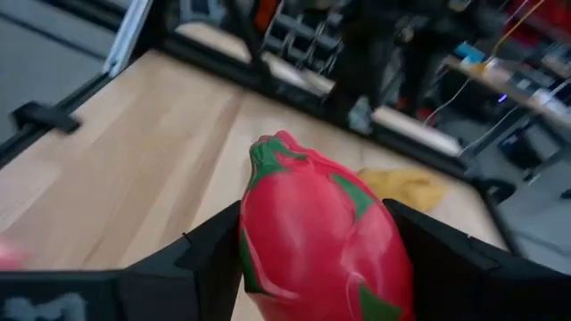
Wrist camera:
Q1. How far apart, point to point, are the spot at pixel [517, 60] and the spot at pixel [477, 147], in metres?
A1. About 0.814 m.

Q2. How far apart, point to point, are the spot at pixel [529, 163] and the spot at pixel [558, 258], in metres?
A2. About 1.298 m.

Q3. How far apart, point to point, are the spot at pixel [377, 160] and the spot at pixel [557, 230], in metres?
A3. About 3.096 m.

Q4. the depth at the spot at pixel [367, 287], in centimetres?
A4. Its depth is about 6.7 cm.

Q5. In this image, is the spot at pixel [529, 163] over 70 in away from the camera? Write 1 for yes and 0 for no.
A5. 1

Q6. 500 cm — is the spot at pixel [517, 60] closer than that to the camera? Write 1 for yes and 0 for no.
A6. 1

